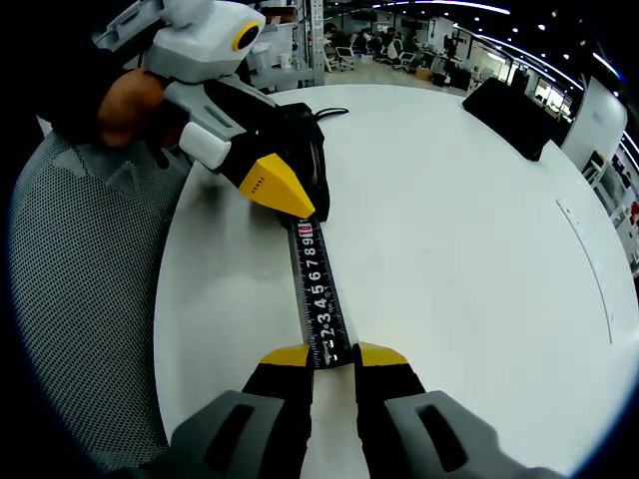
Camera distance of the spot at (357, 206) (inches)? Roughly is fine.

7 inches

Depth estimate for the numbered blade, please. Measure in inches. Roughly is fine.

5 inches

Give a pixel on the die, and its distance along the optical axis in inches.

die not visible

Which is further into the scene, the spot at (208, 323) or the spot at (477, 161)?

the spot at (477, 161)

